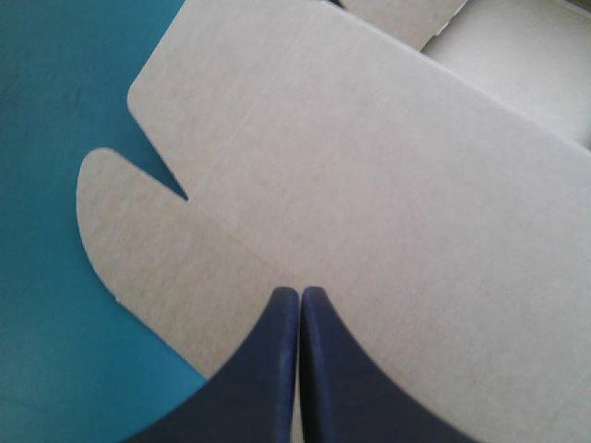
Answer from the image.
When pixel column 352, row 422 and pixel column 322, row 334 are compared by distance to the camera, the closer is pixel column 352, row 422.
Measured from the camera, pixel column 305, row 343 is 99 millimeters away.
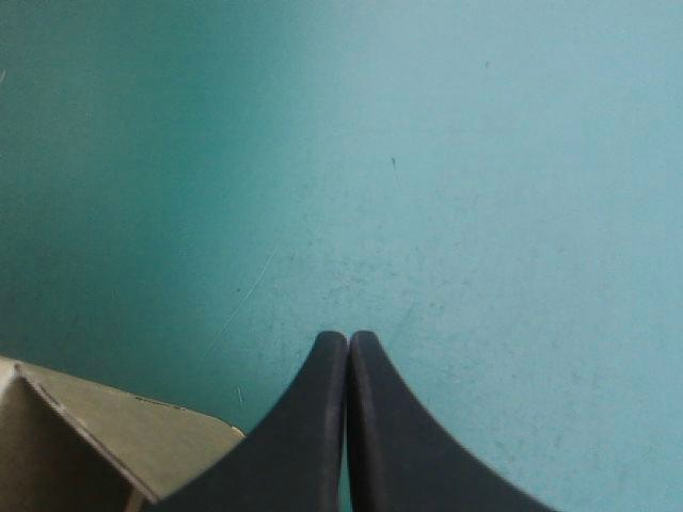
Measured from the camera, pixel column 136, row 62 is 335 millimeters away.
